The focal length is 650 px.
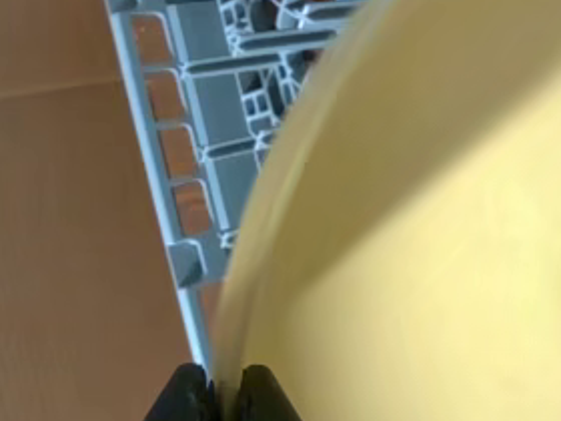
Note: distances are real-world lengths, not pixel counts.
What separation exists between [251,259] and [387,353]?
1.36 inches

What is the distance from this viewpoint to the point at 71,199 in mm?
535

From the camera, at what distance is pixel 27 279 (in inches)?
19.96

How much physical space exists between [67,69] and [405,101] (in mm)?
496

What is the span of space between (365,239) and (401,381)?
28mm

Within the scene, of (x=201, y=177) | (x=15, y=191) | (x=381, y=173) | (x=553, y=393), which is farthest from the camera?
(x=15, y=191)

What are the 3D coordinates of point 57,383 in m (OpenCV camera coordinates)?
(-0.181, 0.140, 0.519)

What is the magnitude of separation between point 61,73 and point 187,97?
0.529 ft

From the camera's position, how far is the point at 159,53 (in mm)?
429

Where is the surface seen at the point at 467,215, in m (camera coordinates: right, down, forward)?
(0.030, 0.001, 0.111)

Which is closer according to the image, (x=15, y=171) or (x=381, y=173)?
(x=381, y=173)

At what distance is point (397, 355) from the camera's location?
0.112m

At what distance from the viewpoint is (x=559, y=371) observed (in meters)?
0.130

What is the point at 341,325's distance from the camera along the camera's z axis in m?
0.105

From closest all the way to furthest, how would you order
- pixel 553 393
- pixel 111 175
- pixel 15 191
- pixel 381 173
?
pixel 381 173
pixel 553 393
pixel 15 191
pixel 111 175

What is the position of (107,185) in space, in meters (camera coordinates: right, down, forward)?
(-0.152, -0.022, 0.558)

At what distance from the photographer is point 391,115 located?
98 millimetres

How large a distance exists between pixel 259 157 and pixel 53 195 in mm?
188

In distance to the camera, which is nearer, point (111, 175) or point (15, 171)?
point (15, 171)

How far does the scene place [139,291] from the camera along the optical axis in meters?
0.573

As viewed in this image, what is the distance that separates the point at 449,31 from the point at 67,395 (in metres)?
0.502

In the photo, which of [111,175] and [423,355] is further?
[111,175]

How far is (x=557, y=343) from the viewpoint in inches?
5.02
